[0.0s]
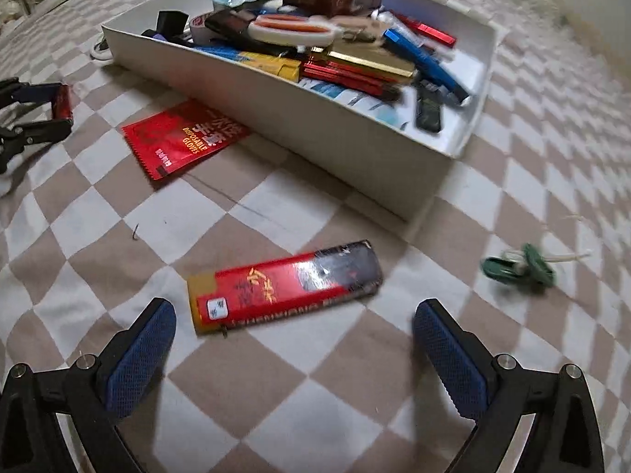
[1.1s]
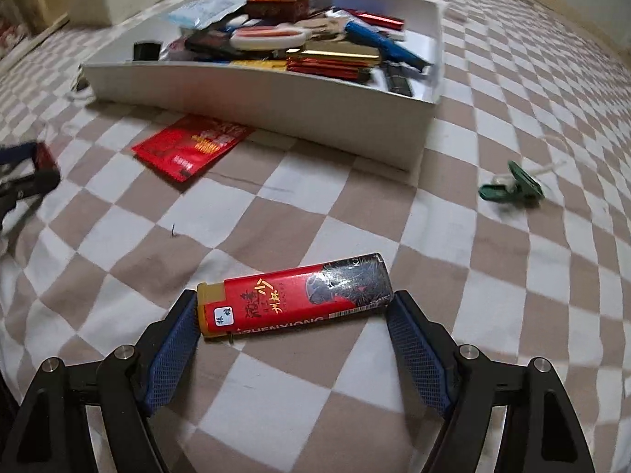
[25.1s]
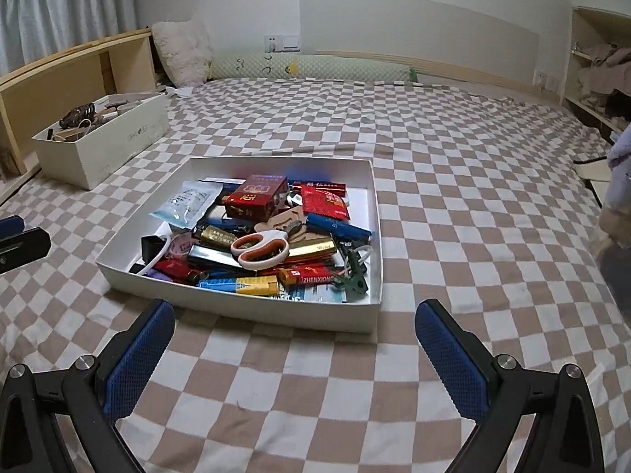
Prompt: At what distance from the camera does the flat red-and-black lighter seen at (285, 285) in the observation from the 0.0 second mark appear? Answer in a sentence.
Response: The flat red-and-black lighter seen at (285, 285) in the observation from the 0.0 second mark sits about 10.8 cm away.

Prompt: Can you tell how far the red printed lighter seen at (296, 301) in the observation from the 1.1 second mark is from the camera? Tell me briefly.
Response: 10.6 cm or so.

